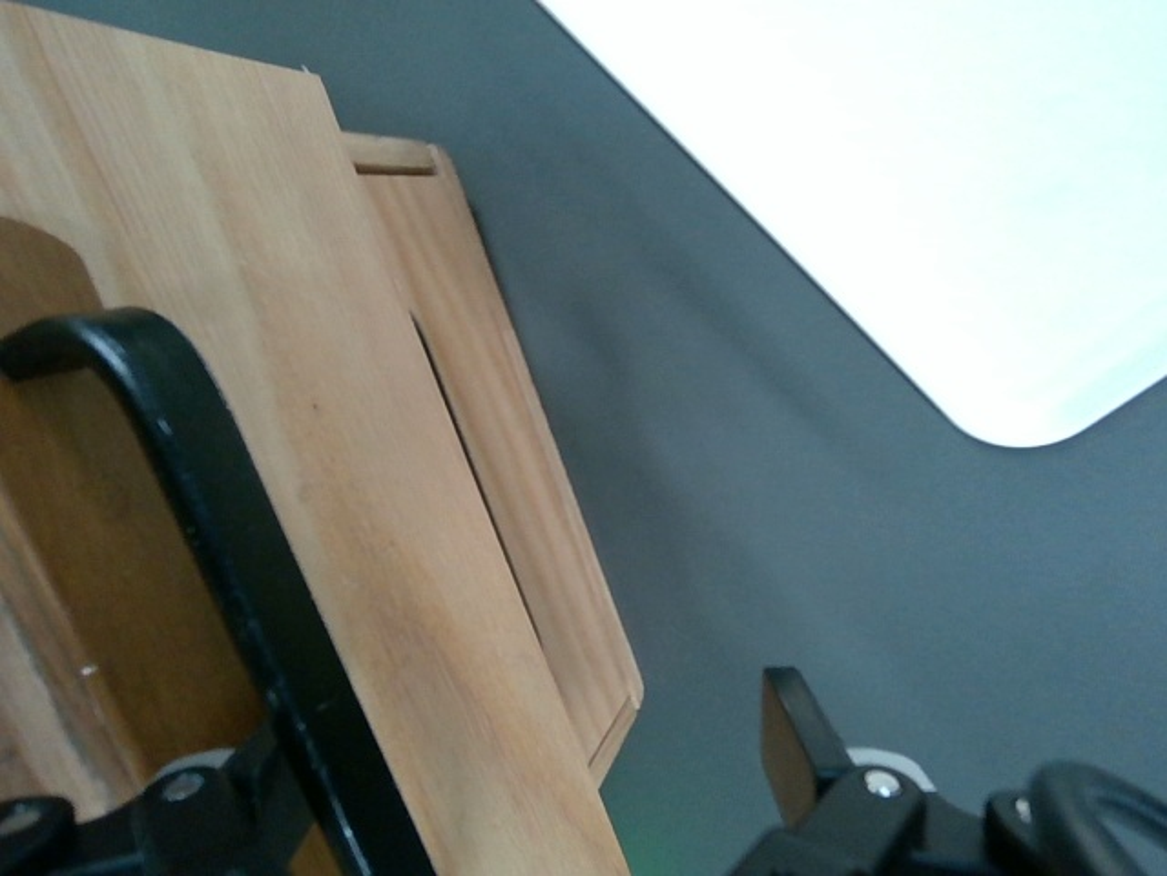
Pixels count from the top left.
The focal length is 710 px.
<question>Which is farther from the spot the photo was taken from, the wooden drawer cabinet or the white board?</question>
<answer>the white board</answer>
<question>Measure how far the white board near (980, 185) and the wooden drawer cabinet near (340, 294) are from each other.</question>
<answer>251 millimeters</answer>
